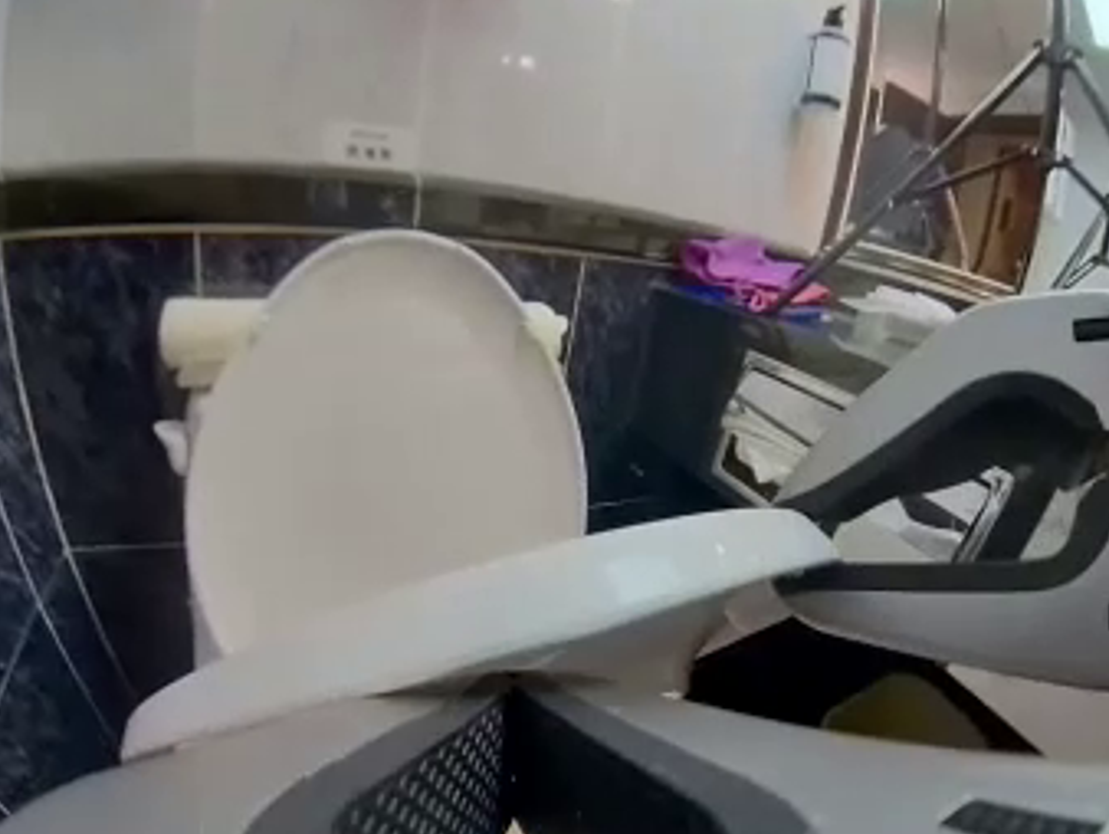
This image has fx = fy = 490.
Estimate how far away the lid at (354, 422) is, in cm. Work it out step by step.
Real size ~ 31.0 cm
Edges: (188, 478), (549, 357)
Apparent size = sqrt((549 - 188)**2 + (478 - 357)**2) = 381 px
Depth = focal length * real size / apparent size = 490 * 31.0 / 381 = 39.9 cm
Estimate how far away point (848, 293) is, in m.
0.745
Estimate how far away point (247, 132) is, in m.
0.435
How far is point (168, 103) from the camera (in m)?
0.393
